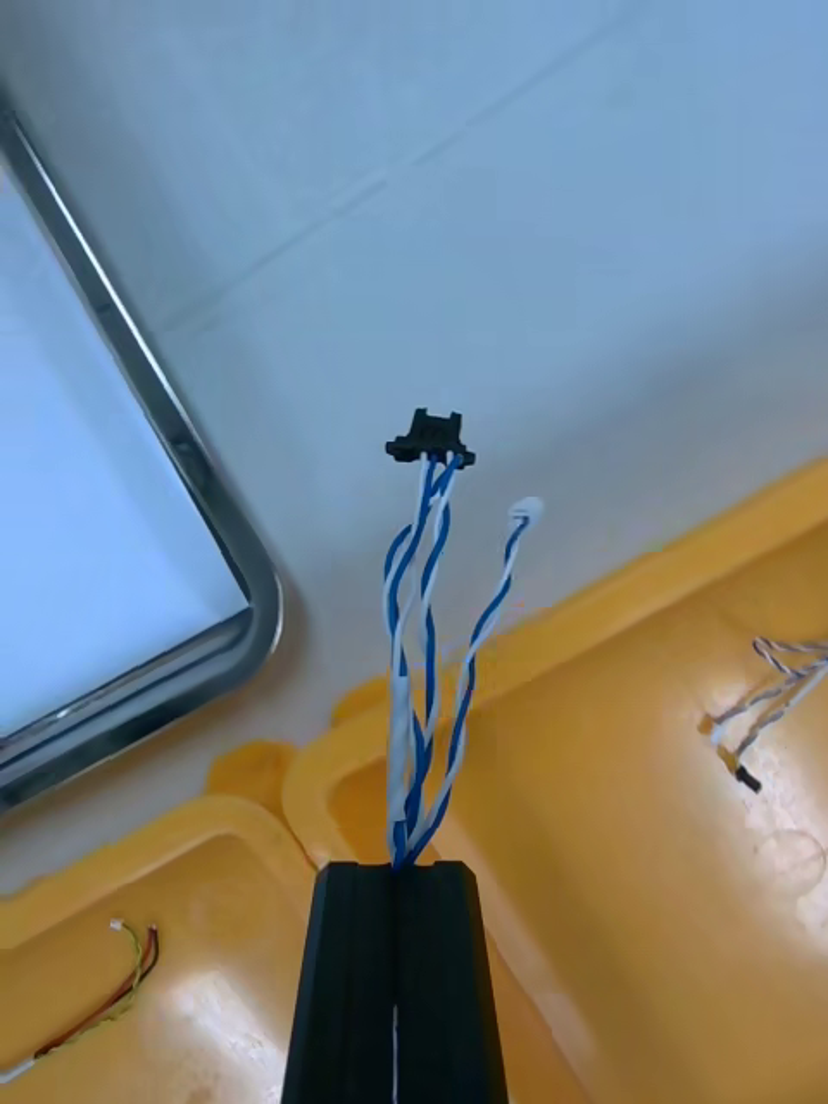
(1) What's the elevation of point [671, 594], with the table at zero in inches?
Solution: 2.5 in
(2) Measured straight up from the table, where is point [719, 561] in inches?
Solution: 2.5 in
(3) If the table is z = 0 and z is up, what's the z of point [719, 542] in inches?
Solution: 2.5 in
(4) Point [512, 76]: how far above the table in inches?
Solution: 0.0 in
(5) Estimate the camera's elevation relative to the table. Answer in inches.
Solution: 11.2 in
